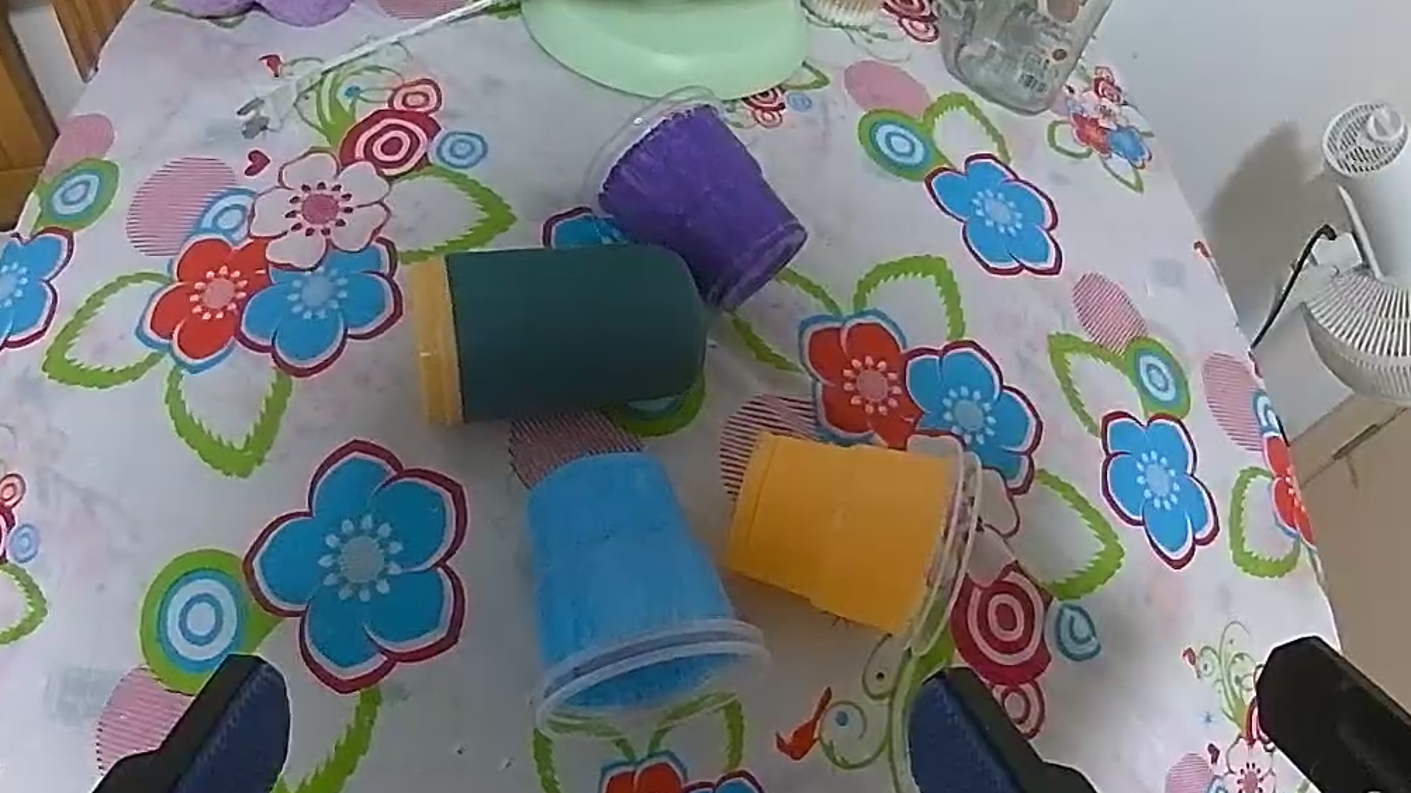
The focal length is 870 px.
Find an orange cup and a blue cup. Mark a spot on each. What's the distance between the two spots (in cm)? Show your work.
Orange cup: pixel (848, 527), depth ≈ 28.1 cm
Blue cup: pixel (626, 584), depth ≈ 25.9 cm
Difference across the image ≈ 7.7 cm
Depth difference = 28.1 − 25.9 = 2.2 cm
Total distance = √(difference across the image² + depth difference²) = √(7.7² + 2.2²) = 8.0 cm
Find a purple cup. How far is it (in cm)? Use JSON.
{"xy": [701, 194], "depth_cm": 34.6}
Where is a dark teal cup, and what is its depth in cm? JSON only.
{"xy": [556, 335], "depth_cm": 31.3}
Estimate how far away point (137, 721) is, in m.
0.28
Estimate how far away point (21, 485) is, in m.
0.31
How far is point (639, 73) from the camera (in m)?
0.45
